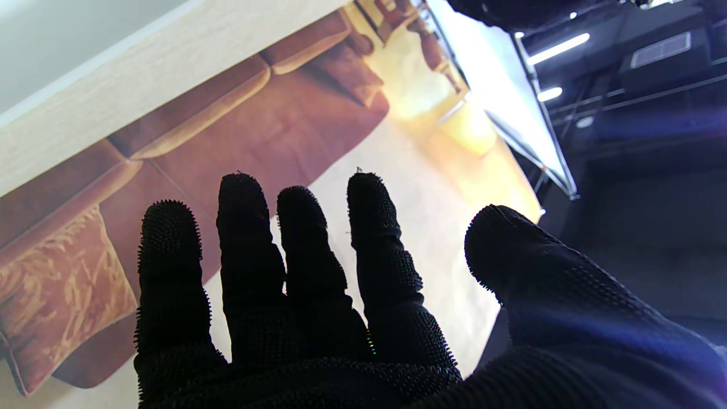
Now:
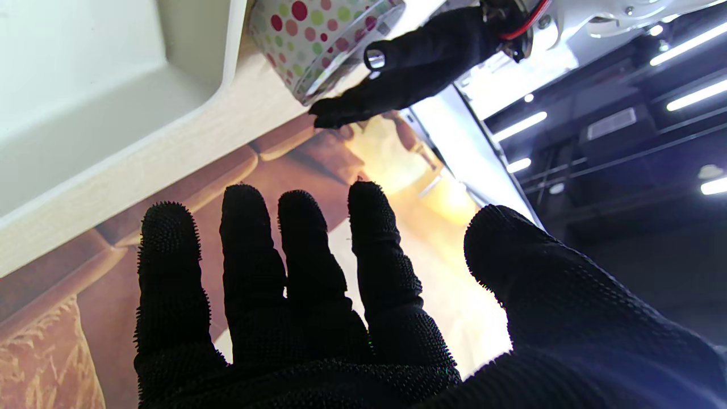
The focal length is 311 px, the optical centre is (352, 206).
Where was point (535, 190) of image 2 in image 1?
[562, 123]
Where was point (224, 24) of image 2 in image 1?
out of view
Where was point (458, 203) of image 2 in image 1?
[479, 132]
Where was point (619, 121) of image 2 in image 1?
[670, 47]
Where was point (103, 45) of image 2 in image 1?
out of view
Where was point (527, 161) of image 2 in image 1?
[558, 90]
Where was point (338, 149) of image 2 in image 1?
[356, 65]
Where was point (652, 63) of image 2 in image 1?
out of view
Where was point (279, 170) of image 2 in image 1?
[293, 85]
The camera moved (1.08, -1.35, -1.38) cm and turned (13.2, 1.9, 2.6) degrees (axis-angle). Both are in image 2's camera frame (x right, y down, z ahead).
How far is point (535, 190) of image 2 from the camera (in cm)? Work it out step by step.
Match in image 1: (562, 123)
Lens distortion: small
Corrected for the turn = (562, 123) rotated by (-13.2, -1.9, -2.6) degrees = (538, 189)
Disparity in x = 538 - 535 = 3 px, too small to triangulate
Depth ≈ 324.8 cm
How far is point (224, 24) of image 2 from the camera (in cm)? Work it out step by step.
Match in image 1: out of view, so can't triangulate
Depth ≈ 18.7 cm
